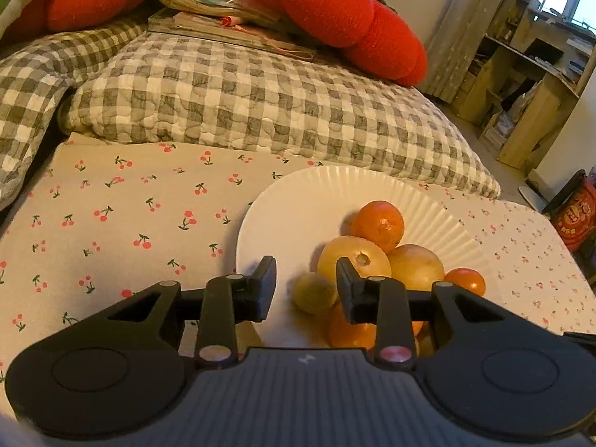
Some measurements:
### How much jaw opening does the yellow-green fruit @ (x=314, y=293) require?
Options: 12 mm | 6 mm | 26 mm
26 mm

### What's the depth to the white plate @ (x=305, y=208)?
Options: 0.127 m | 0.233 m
0.233 m

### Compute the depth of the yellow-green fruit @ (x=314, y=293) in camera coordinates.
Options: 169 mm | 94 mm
169 mm

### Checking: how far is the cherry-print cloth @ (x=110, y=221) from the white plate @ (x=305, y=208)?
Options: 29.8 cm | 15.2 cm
15.2 cm

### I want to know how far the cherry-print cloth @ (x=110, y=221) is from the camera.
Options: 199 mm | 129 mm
199 mm

